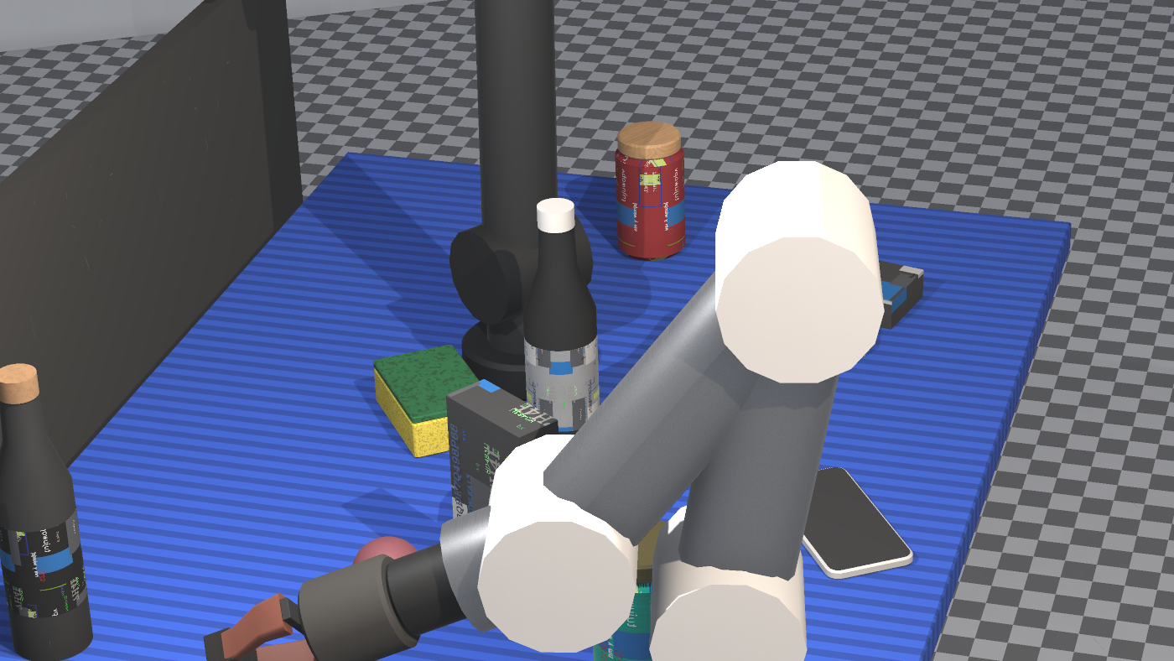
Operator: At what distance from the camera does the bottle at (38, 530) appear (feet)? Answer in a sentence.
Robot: It's about 6.9 ft away.
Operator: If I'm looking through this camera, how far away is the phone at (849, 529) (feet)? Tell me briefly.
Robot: 7.4 ft or so.
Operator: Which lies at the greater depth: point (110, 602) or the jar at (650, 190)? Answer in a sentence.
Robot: The jar at (650, 190) is deeper.
